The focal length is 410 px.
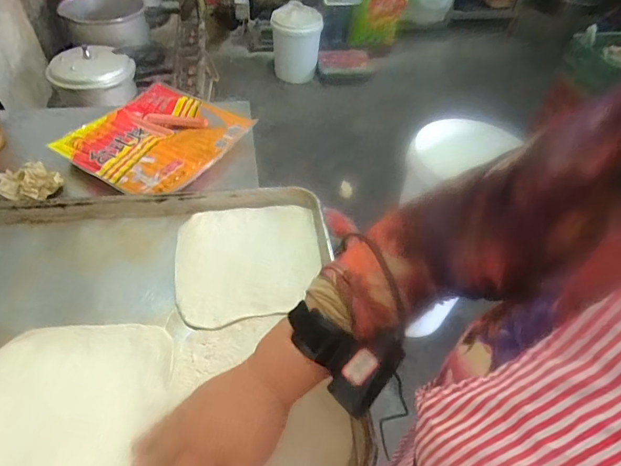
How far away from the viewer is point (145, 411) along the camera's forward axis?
413 millimetres

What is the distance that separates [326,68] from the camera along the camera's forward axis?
2651 millimetres

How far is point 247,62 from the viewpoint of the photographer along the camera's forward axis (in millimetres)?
2656

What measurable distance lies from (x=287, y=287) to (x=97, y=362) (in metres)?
0.228

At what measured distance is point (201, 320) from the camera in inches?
19.35

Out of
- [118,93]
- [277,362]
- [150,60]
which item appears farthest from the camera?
[150,60]

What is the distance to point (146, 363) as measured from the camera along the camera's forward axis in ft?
1.481

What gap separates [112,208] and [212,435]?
0.386 metres

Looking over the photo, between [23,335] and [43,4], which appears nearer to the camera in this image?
[23,335]

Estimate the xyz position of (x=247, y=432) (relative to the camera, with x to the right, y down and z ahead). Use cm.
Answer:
(-5.1, 16.2, 33.4)

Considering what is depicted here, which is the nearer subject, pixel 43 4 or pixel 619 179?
pixel 619 179

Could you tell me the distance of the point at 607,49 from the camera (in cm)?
211.1

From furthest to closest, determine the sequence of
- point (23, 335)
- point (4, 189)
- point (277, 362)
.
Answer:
point (4, 189), point (23, 335), point (277, 362)

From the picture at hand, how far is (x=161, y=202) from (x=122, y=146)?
0.242 m

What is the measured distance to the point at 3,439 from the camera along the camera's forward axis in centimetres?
39.1

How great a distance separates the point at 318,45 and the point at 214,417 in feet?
9.036

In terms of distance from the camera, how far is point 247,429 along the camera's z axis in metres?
0.335

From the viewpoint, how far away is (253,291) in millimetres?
523

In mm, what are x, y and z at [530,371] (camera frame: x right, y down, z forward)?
(107, 67, 201)

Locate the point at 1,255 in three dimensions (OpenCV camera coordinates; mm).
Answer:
(-396, 29, 529)

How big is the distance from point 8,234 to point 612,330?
0.662 meters

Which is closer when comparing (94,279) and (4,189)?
(94,279)

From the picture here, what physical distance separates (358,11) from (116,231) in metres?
2.529
